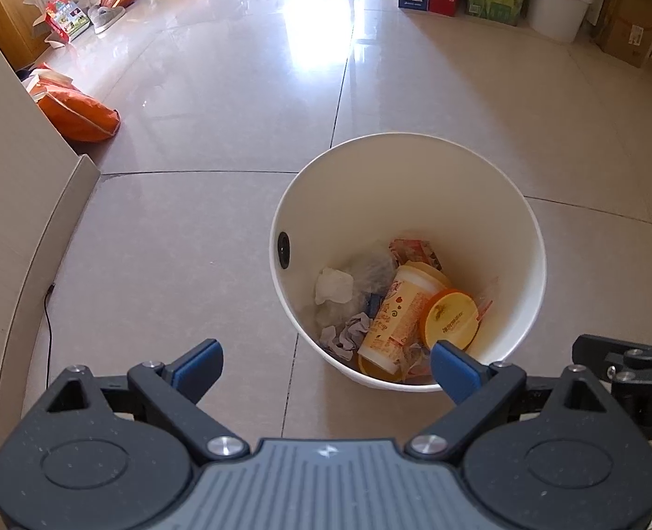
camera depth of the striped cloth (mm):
Striped cloth not visible.
distance camera to the yellow-orange drink cup at column 396, row 316 (mm):
403
camera-to-white round bin at column 424, row 190 distance (mm):
374
straight-line distance the surface at column 115, row 142 to the white bucket at column 558, row 7 (mm):
1529
orange bag (x, y):
column 76, row 111
